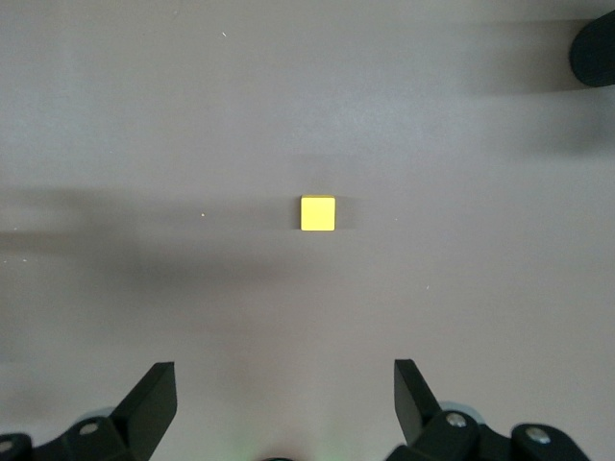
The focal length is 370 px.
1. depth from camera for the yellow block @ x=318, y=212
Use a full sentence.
From the lens, the yellow block @ x=318, y=212 is about 54.9cm away.
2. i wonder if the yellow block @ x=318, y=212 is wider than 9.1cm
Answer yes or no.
no
